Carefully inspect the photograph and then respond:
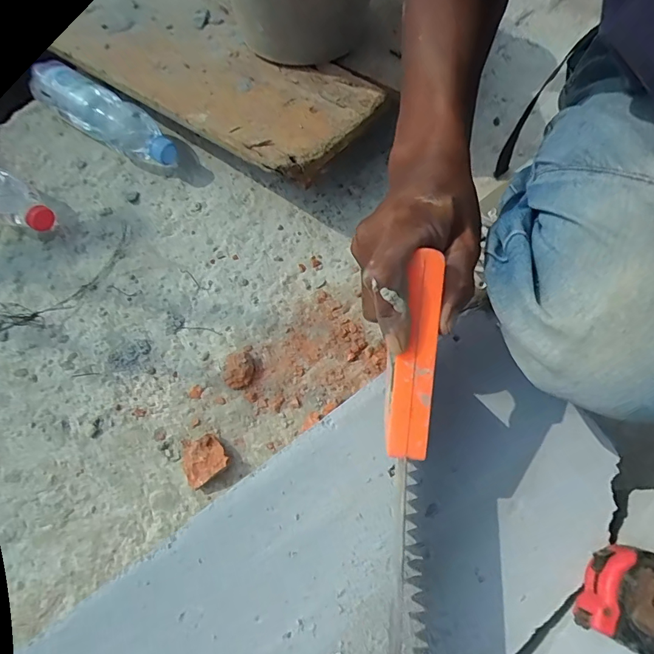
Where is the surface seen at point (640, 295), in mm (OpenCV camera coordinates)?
(128, -13, 183)

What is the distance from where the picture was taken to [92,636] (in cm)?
29.9

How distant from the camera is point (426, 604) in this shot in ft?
0.99

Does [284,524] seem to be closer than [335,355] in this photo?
Yes

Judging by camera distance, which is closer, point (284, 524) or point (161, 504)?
point (284, 524)

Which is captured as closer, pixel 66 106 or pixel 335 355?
pixel 335 355

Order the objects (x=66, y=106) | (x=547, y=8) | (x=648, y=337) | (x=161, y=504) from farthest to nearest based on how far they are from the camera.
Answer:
(x=547, y=8) → (x=66, y=106) → (x=161, y=504) → (x=648, y=337)

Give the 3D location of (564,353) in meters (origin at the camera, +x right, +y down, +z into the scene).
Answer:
(0.110, 0.012, 0.207)

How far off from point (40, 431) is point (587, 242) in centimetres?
54.4

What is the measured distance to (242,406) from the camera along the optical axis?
19.84 inches

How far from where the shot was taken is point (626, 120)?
0.850ft

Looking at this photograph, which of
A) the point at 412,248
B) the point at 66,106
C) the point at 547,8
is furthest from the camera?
the point at 547,8

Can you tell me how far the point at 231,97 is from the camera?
549 millimetres

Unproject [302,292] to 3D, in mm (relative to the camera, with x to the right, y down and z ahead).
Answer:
(-30, -43, 555)

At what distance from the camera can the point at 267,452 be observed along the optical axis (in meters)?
0.49

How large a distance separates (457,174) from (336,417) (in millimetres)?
196

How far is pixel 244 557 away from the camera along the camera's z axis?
1.038 ft

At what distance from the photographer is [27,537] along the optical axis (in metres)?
0.46

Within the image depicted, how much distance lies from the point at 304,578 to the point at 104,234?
0.49 m

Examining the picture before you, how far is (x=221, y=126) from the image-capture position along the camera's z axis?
0.53 meters

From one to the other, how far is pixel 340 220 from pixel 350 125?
117mm

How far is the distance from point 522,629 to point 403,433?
16.8 cm

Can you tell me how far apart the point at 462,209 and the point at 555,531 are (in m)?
0.23
